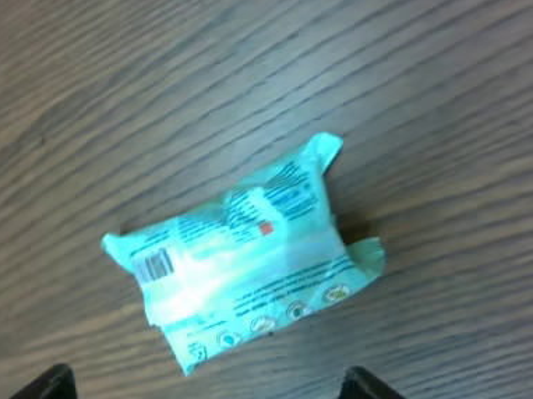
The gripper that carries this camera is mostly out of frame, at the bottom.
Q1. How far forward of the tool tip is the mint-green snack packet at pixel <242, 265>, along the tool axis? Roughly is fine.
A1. About 11 centimetres

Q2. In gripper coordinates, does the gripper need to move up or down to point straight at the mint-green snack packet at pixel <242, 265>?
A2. Down

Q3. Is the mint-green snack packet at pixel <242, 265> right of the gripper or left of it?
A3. Right

